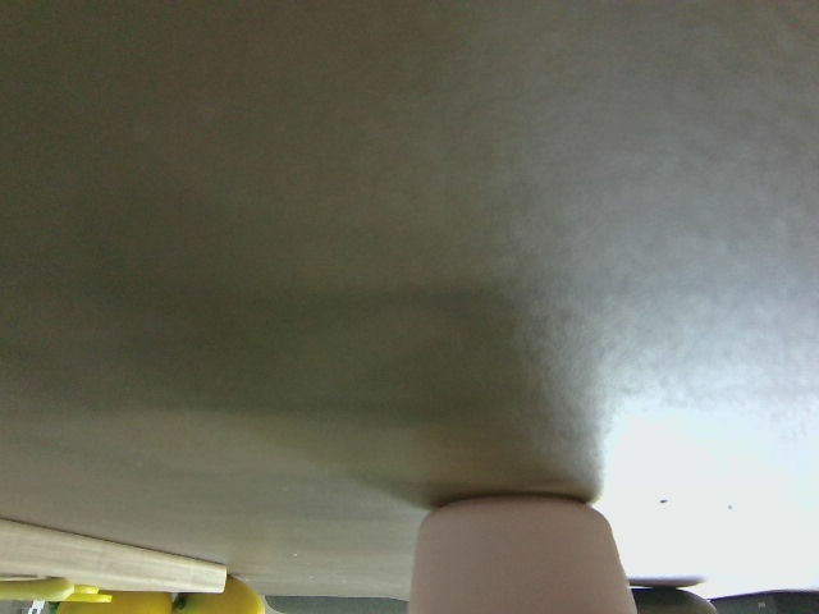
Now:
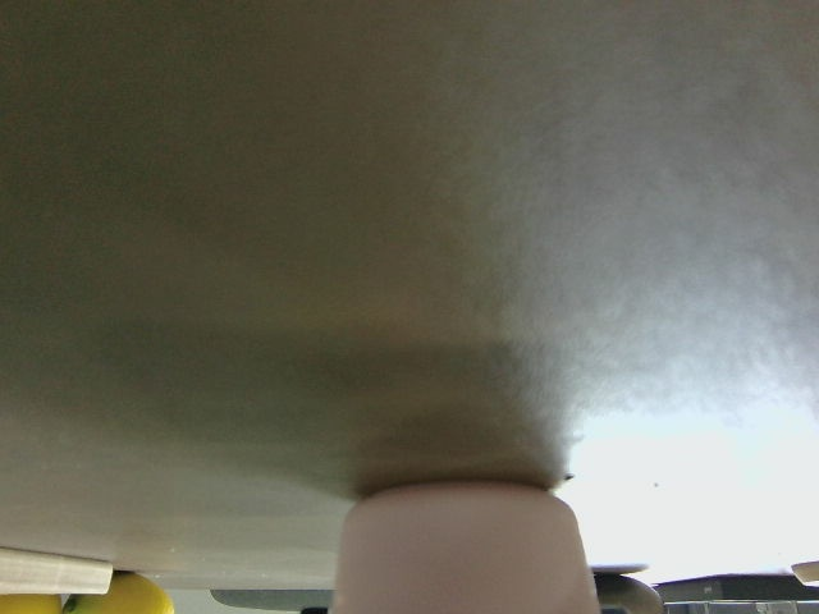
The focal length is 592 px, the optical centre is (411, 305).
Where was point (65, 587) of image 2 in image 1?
[195, 586]
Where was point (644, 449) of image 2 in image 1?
[725, 481]
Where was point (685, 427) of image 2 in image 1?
[758, 468]
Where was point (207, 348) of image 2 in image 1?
[474, 424]
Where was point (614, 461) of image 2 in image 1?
[701, 489]
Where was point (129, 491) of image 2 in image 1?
[319, 505]
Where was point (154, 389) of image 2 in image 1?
[417, 443]
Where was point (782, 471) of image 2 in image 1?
out of view
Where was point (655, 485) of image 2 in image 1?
[728, 507]
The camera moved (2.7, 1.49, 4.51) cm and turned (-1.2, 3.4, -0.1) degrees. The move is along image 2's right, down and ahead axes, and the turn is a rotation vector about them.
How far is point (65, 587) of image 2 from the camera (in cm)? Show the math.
In image 1: (195, 586)
Lens distortion: small
Corrected for the turn = (195, 586) rotated by (1.2, -3.4, 0.1) degrees = (156, 577)
Disparity in x = 156 - 65 = 91 px
Pixels from centre = 156 - 411 = -255 px
Depth = (focal length * move right - pixels from centre * move ahead) / disparity = (592 * 2.7 - (-255) * 4.51) / 91 = (1598.4 - (-1150.05)) / 91 = 2748.45 / 91 = 30.2 cm
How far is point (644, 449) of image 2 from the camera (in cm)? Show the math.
In image 1: (725, 481)
Lens distortion: small
Corrected for the turn = (725, 481) rotated by (1.2, -3.4, 0.1) degrees = (679, 463)
Disparity in x = 679 - 644 = 35 px
Pixels from centre = 679 - 411 = 268 px
Depth = (focal length * move right - pixels from centre * move ahead) / disparity = (592 * 2.7 - 268 * 4.51) / 35 = (1598.4 - 1208.68) / 35 = 389.72 / 35 = 11.1 cm
